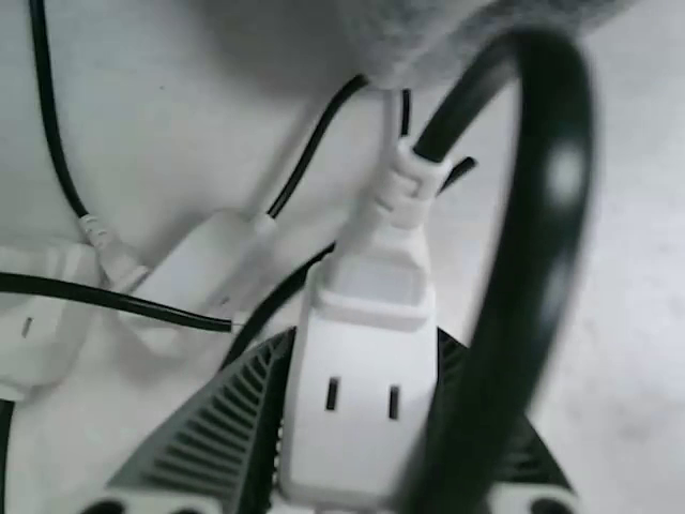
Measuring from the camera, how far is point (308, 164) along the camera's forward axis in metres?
0.204

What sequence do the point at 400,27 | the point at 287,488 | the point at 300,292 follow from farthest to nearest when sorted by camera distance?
1. the point at 300,292
2. the point at 400,27
3. the point at 287,488

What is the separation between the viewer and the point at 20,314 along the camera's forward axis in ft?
0.552

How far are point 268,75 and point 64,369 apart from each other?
145mm

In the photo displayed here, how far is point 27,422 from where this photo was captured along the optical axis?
0.183 meters

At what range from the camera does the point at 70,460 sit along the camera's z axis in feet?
0.593

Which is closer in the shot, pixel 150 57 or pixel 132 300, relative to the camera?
pixel 132 300

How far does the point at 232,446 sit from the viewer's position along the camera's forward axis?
89 mm

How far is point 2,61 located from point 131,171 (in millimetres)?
82

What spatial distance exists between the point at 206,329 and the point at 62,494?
0.087 metres

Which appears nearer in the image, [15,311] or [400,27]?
[400,27]

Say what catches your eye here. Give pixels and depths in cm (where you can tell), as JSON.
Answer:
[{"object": "white two-slot outlet socket", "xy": [363, 419], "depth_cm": 9.8}, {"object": "thick black cable", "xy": [535, 225]}]

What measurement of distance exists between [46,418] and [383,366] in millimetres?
149

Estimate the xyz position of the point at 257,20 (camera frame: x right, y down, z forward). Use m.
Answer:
(-0.039, -0.109, 0.223)

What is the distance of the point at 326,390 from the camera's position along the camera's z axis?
0.102 metres

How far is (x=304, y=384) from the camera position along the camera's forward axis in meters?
0.102

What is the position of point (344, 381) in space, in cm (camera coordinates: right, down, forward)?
(0.0, 2.6, 10.3)

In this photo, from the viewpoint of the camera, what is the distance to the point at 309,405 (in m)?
0.100
